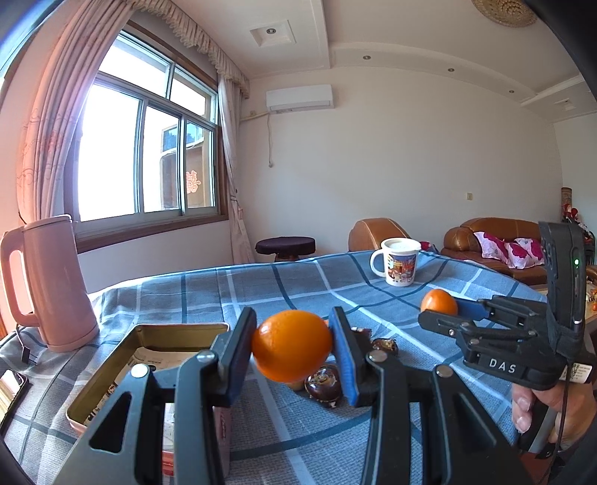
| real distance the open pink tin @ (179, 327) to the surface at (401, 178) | 264 centimetres |
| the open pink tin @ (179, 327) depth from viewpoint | 27 centimetres |
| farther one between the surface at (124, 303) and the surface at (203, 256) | The surface at (203, 256) |
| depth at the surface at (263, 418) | 18 centimetres |
